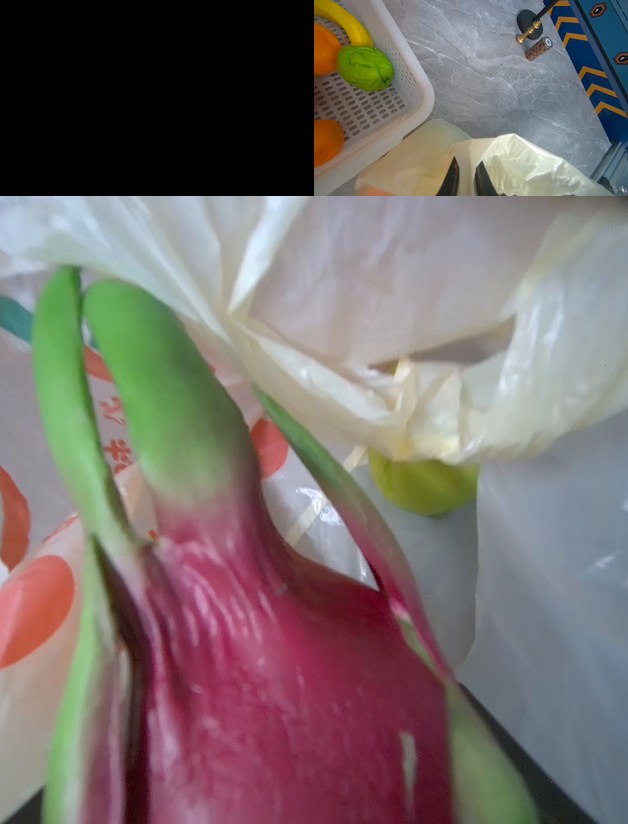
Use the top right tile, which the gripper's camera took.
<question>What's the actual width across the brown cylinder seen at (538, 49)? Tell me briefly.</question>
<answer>About 3.7 centimeters.</answer>
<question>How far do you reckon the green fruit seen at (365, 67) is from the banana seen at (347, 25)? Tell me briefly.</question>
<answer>10.3 centimeters</answer>
